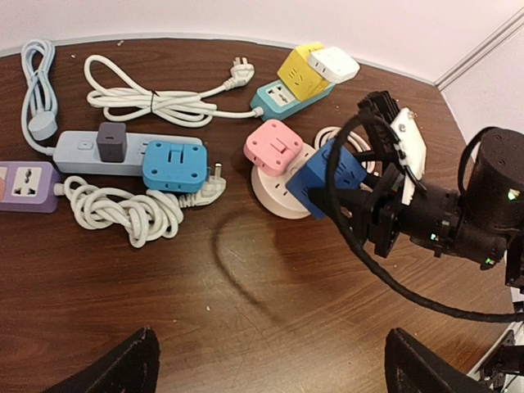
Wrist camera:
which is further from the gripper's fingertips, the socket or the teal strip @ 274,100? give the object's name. the teal strip
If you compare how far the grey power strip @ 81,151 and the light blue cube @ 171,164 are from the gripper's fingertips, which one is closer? the light blue cube
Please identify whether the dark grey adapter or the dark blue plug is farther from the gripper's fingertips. the dark grey adapter
